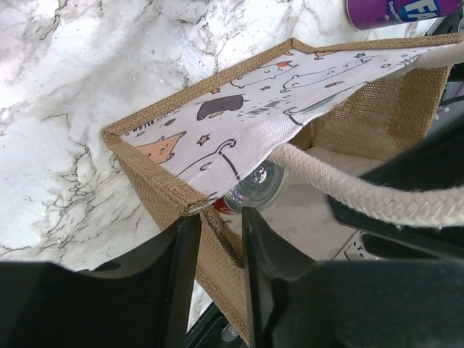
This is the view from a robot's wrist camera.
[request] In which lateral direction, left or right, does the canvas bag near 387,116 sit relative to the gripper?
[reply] I'd say right.
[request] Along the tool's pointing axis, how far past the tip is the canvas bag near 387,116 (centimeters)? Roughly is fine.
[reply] 10 centimeters or so.
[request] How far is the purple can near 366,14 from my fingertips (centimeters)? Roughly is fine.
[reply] Around 30 centimeters to the purple can near 366,14.
